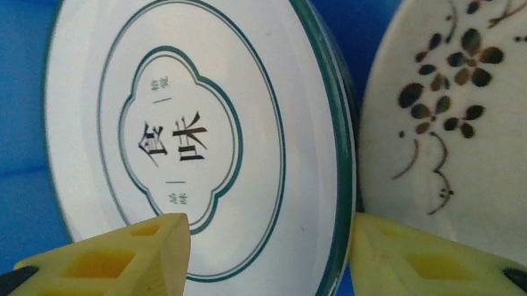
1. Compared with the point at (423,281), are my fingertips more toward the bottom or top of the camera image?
The fingertips are nearer the top of the camera image than the point at (423,281).
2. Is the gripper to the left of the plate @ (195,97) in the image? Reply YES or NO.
NO
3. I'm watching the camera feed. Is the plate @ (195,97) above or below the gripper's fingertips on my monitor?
The plate @ (195,97) appears above the gripper's fingertips in the photo.
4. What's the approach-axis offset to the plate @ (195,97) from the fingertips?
Estimated 5.2 centimeters.
